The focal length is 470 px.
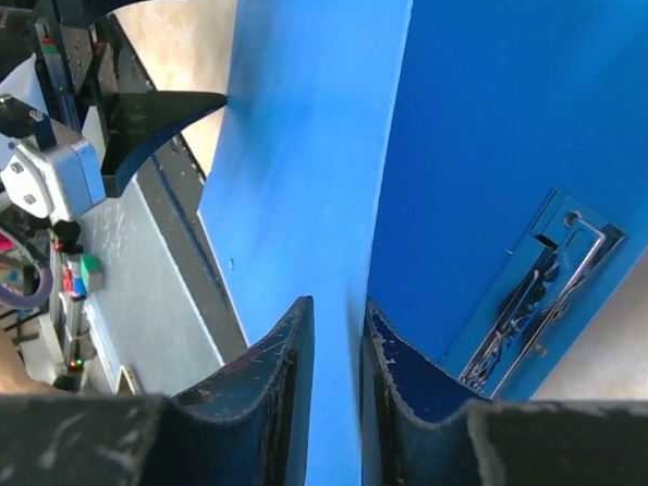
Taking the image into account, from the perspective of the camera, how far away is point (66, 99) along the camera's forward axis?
0.857 feet

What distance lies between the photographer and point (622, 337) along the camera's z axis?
17.5 cm

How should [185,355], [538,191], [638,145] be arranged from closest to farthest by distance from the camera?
[638,145] → [538,191] → [185,355]

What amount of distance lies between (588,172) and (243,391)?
5.95 inches

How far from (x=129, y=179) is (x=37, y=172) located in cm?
10.2

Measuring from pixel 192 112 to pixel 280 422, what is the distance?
31.4 cm

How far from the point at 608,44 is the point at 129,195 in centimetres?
55.3

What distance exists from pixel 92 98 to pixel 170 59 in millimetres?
167

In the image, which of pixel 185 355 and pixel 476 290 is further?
pixel 185 355

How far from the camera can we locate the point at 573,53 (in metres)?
0.17

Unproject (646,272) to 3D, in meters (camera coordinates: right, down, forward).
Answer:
(0.118, 0.011, 0.165)

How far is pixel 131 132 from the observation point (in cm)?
32.8

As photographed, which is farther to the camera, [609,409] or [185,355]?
[185,355]

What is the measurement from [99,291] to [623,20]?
79.9cm

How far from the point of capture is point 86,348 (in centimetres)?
94.7

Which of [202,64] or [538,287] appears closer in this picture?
[538,287]

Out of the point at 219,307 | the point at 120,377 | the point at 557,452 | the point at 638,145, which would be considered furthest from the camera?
the point at 120,377

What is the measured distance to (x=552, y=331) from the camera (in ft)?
0.61

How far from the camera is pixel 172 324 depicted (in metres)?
0.55

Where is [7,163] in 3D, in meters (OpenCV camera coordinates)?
(-0.141, -0.035, 0.215)

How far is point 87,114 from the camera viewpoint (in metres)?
0.30

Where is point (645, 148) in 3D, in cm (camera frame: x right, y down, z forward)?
(10.9, -3.2, 15.3)

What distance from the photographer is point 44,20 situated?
23.7cm
